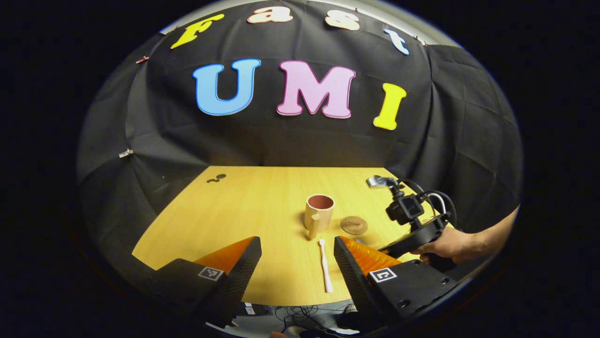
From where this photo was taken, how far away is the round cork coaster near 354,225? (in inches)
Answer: about 16.7 in
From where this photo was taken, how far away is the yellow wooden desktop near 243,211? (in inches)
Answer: about 18.3 in
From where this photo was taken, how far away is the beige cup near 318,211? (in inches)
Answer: about 14.3 in
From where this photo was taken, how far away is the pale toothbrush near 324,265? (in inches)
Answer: about 11.4 in
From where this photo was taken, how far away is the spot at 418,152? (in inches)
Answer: about 30.2 in
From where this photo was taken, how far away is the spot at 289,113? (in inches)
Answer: about 25.1 in
